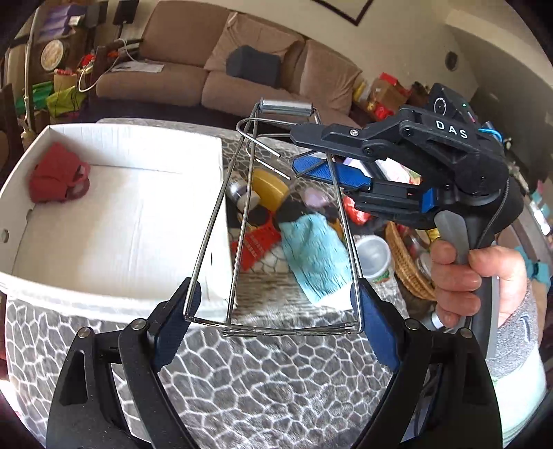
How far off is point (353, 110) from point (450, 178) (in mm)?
1853

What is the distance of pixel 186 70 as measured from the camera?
0.941m

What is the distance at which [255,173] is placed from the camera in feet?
1.393

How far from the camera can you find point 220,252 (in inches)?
9.19

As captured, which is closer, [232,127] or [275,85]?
[232,127]

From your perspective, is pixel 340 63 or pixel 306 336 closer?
pixel 306 336

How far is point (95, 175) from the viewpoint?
307 millimetres

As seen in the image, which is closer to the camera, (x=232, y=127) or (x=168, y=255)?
(x=168, y=255)

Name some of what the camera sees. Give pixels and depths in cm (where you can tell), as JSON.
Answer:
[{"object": "plastic cup", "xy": [375, 254], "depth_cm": 38.3}, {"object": "wicker basket", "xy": [406, 262], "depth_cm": 44.9}, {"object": "red grater", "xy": [257, 244], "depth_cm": 36.9}, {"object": "yellow lid", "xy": [269, 188], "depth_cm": 42.1}, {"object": "teal cloth", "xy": [316, 255], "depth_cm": 39.7}, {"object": "bent wire rack", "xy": [242, 214]}]

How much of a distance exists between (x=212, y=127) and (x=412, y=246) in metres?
0.694

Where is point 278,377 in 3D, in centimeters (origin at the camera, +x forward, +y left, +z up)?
(24.5, -0.4, -22.0)

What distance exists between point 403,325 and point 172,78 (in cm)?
120.8

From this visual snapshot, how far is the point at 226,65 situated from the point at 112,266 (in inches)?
53.72

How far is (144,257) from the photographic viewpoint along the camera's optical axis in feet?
0.903

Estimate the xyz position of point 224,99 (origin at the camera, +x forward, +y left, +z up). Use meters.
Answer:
(0.928, 0.258, 0.622)

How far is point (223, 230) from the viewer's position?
0.809ft

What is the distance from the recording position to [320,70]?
1.309 metres

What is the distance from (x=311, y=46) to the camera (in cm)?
121.0
